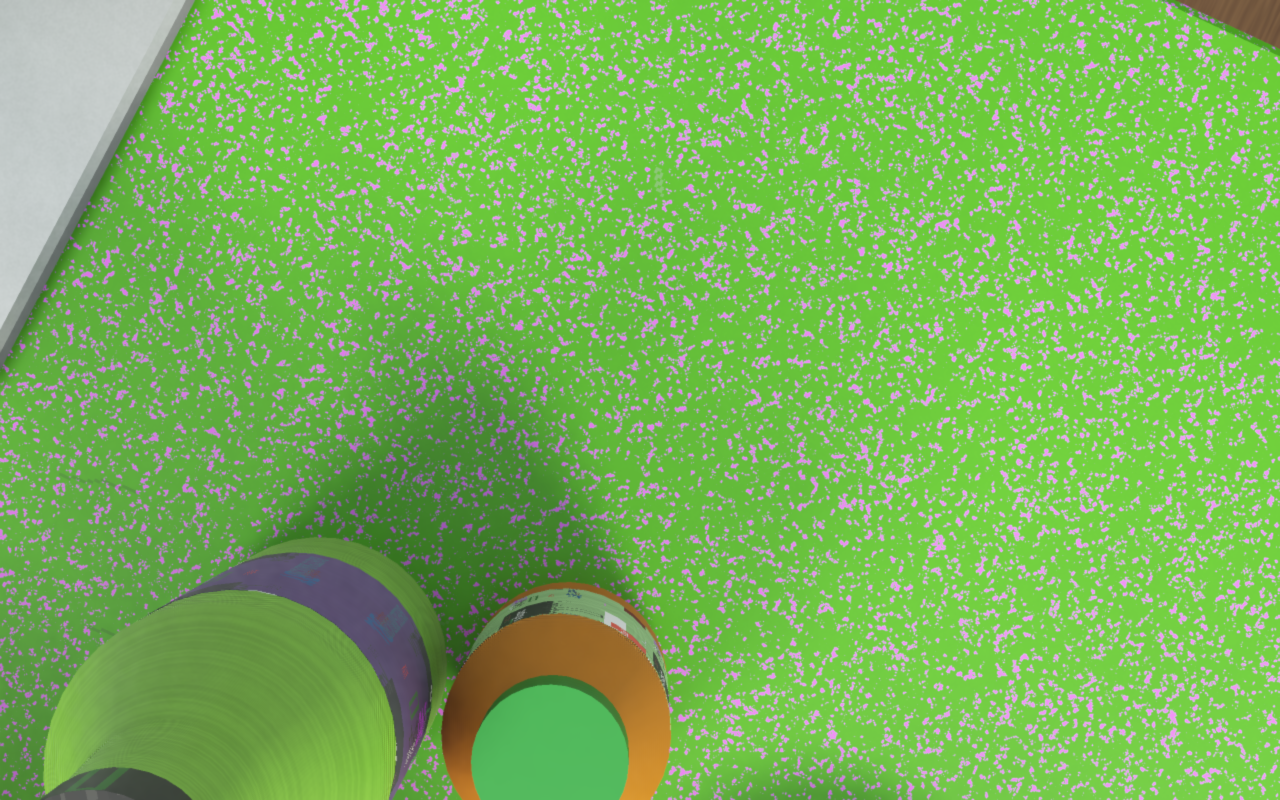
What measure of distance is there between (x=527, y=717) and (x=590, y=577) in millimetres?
108

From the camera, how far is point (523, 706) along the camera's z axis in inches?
17.65

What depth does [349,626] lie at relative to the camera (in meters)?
0.447

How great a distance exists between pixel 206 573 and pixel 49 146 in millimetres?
105

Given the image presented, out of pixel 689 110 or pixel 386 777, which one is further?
pixel 689 110

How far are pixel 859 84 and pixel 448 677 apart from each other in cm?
16.9

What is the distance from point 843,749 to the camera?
55.5 centimetres

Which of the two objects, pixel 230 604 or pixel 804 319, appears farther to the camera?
pixel 804 319

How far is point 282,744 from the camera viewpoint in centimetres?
38.7

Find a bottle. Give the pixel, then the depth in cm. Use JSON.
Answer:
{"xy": [560, 702], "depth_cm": 44.8}

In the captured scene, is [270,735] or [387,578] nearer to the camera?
[270,735]

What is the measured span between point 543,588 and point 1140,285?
0.156 meters

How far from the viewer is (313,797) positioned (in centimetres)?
39.2

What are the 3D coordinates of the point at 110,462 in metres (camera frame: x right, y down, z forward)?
(-0.124, 0.015, 0.553)

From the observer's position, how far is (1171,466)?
0.553 m

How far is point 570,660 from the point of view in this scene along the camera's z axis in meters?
0.468

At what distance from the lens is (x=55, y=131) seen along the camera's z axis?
1.769 feet

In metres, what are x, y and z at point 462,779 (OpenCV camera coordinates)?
(-0.036, 0.076, 0.475)
